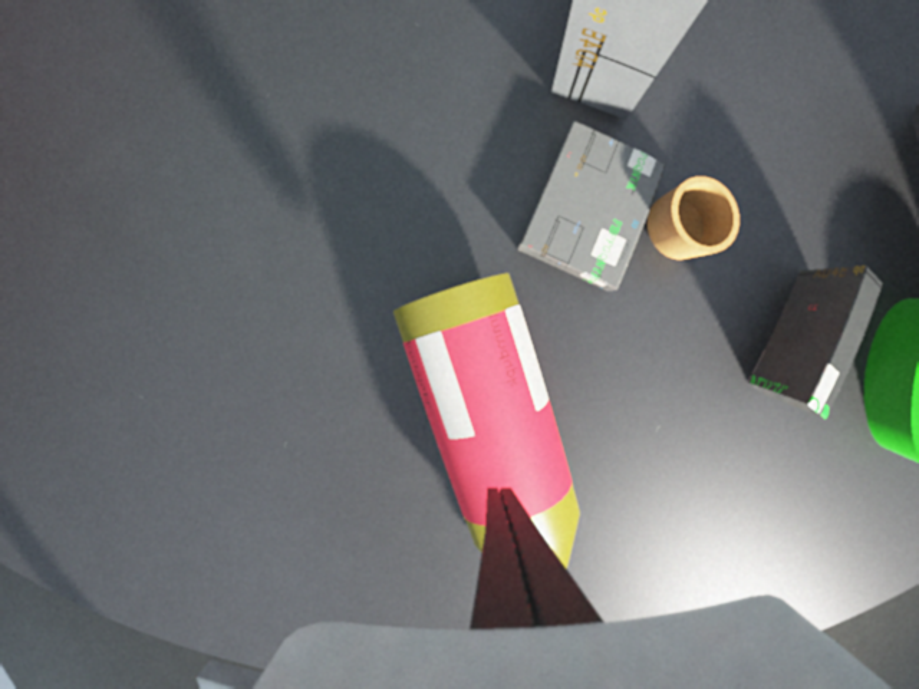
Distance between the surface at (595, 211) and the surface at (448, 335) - 9.5 cm
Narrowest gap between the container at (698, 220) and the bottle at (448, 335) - 8.1 cm
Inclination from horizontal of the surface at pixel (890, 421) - 90 deg
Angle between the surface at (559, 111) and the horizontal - 0 deg
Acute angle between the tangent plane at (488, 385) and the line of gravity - 78 deg
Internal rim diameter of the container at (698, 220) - 3.1 cm
